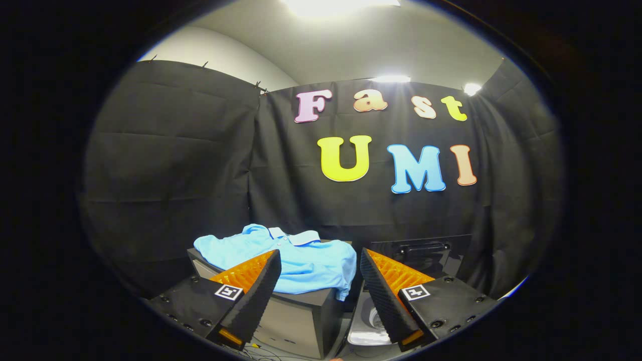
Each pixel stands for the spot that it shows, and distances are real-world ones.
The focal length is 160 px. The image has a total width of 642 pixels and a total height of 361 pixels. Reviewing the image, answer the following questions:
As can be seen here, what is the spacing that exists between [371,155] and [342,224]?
48.4 cm

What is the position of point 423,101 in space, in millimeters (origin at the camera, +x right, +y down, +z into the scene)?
(697, -706, 863)

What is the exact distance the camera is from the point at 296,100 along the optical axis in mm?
1052

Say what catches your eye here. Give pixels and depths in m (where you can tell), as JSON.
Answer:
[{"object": "light blue polo shirt", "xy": [306, 262], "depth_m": 0.306}, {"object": "dark box-like stand", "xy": [301, 313]}, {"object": "washing machine", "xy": [368, 325]}]

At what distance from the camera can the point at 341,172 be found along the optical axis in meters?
0.942

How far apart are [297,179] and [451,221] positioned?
38.86 inches

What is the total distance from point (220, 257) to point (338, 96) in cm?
123.8

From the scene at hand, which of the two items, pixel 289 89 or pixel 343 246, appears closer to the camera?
pixel 343 246

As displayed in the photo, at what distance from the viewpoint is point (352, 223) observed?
2.887ft

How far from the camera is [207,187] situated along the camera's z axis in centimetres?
74.4

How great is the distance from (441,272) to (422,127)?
0.925 m

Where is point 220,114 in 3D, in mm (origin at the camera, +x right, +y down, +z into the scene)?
(-673, -540, 791)

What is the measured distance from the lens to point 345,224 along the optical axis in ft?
2.922

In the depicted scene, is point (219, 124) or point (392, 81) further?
point (392, 81)

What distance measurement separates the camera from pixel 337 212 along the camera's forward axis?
0.913 meters

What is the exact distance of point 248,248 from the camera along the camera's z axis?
0.353 m

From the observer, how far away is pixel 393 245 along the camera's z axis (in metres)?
0.432

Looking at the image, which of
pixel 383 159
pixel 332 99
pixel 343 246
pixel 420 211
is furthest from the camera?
pixel 332 99
